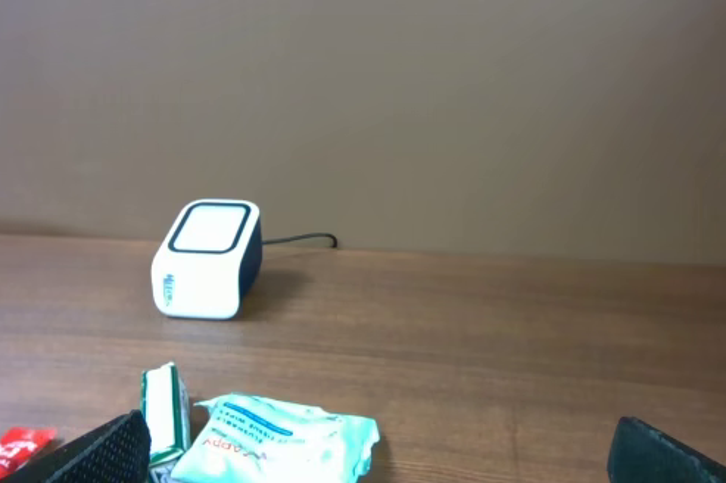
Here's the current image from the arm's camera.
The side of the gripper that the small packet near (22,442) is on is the left.
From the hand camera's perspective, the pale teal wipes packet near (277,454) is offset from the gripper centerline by fifteen centimetres down.
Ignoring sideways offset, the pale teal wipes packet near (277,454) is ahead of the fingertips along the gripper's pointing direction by fourteen centimetres.
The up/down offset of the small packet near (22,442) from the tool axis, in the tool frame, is seventeen centimetres down.
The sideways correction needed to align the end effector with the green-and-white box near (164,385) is fifteen centimetres to the left.
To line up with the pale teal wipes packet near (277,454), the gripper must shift left.
